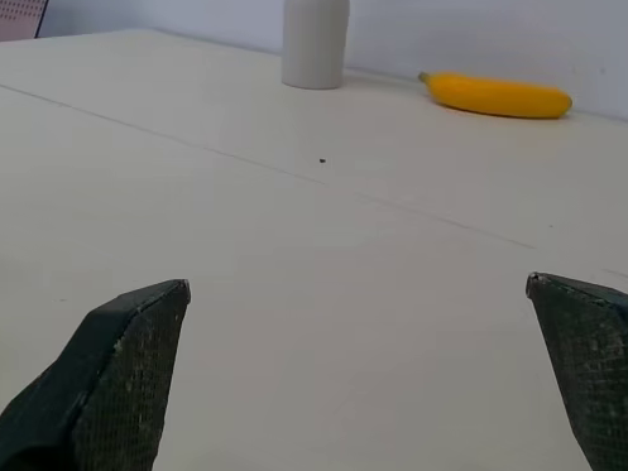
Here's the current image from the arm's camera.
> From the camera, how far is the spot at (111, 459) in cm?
6.4 centimeters
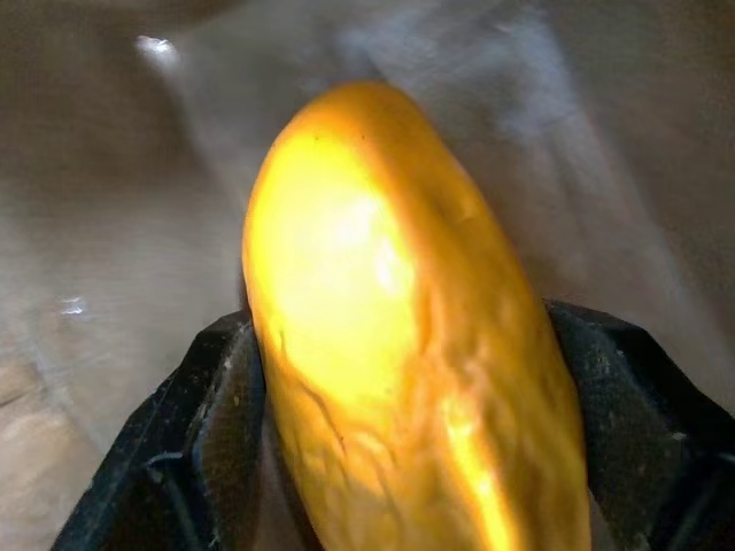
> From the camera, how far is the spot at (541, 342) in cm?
6.9 centimeters
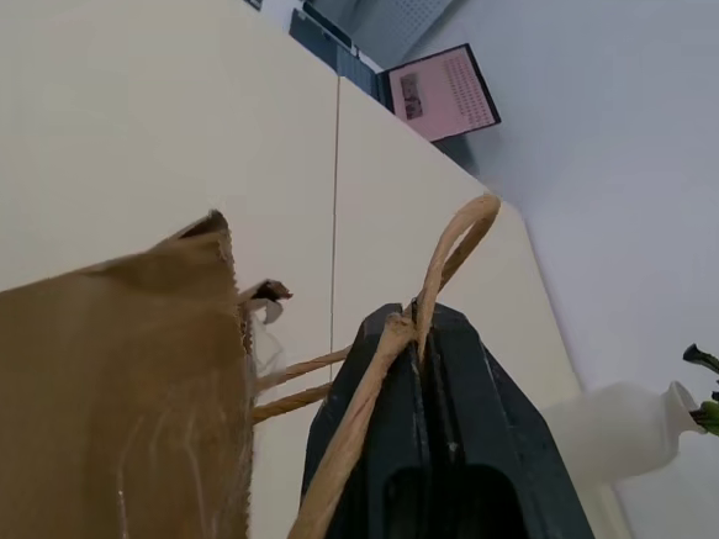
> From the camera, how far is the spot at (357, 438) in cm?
6.0 centimeters
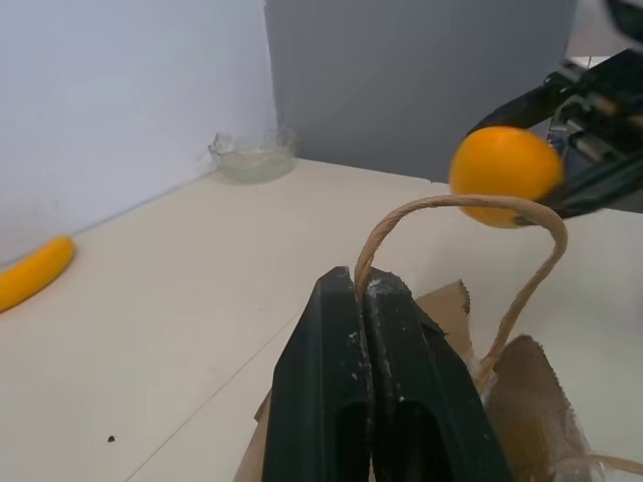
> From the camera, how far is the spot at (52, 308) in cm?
43.6 centimeters
